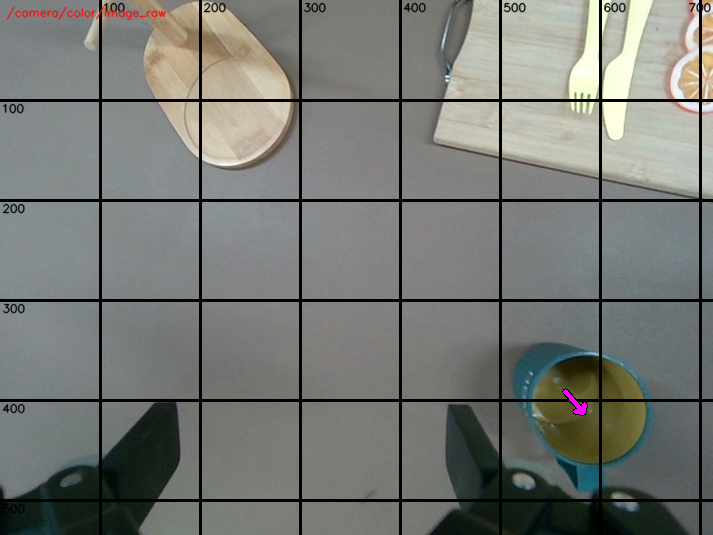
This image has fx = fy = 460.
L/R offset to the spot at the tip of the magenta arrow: Right by 9.1 inches.
